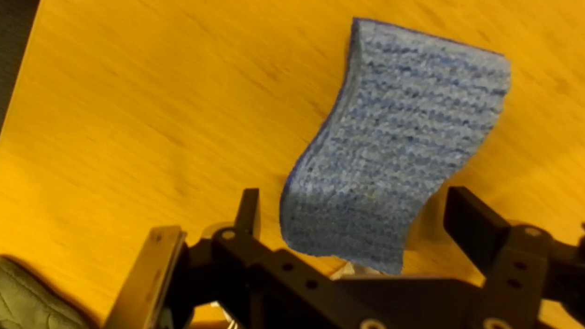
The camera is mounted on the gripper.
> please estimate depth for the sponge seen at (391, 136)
~139 mm.
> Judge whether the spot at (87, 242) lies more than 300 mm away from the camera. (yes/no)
No.
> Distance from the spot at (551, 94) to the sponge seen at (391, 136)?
~84 mm.
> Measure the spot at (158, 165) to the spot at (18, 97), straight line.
~71 mm.
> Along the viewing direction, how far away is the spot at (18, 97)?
~166 mm.
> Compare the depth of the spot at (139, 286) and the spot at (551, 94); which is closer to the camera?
The spot at (139, 286).
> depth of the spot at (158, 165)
~179 mm.
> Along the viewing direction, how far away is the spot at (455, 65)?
~126 mm.
